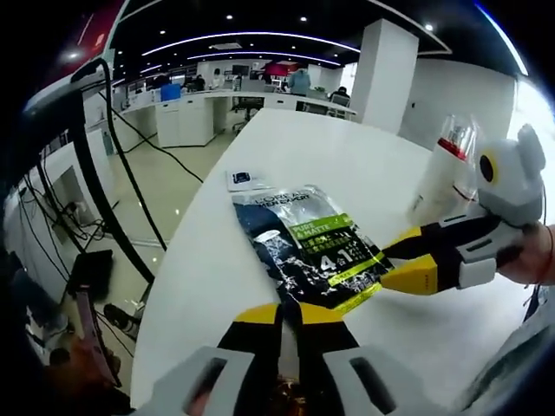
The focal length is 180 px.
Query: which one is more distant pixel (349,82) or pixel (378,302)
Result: pixel (349,82)
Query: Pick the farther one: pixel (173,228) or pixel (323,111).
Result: pixel (323,111)
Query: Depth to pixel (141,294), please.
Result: 0.689 m
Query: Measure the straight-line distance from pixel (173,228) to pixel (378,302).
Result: 1.288 m
